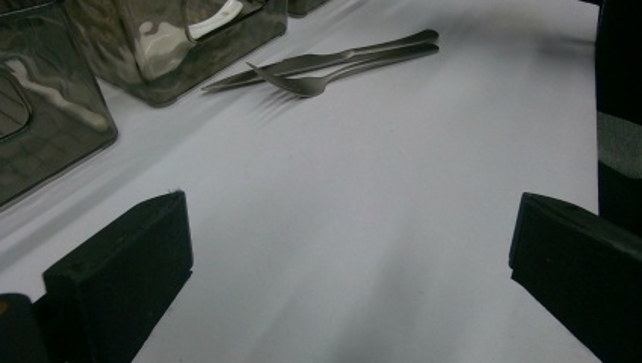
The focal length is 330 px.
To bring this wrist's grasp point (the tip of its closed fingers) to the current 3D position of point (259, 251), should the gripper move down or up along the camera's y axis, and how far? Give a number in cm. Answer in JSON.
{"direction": "down", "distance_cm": 2.6}

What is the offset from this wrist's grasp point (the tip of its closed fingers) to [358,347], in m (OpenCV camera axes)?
(0.005, 0.060, 0.020)

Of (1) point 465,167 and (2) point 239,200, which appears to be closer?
(2) point 239,200

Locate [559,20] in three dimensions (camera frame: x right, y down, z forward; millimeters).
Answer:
(282, -191, 386)

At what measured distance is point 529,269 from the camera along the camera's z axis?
80 mm

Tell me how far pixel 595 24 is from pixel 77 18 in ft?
1.702

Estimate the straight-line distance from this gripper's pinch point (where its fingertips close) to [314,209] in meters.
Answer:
0.063

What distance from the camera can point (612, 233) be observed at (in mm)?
64

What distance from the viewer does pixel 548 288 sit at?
75 millimetres

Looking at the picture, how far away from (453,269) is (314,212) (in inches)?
2.94

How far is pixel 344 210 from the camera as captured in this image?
0.176 metres

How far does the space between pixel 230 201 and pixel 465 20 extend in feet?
1.097

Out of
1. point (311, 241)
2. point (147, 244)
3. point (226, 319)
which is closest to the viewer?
point (147, 244)

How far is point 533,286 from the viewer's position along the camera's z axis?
7.9 centimetres

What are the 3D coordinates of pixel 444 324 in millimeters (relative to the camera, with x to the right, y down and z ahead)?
(54, 62, 143)

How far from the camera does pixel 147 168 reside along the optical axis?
0.596ft

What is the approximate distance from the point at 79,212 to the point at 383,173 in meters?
0.162

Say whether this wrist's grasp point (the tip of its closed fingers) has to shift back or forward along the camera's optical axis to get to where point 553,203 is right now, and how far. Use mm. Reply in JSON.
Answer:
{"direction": "back", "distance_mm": 38}

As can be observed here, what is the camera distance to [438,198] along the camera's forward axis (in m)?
0.188

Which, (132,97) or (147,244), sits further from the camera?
(132,97)

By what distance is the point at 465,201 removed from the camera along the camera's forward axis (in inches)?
7.45

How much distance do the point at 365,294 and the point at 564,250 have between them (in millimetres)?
91

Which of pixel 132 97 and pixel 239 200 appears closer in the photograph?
pixel 239 200

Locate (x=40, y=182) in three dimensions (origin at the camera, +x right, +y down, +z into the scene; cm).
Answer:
(-14.3, 0.0, 16.5)

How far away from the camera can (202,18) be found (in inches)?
8.21

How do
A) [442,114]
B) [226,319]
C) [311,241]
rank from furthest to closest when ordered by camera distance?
[442,114], [311,241], [226,319]

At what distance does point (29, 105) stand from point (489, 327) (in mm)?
227
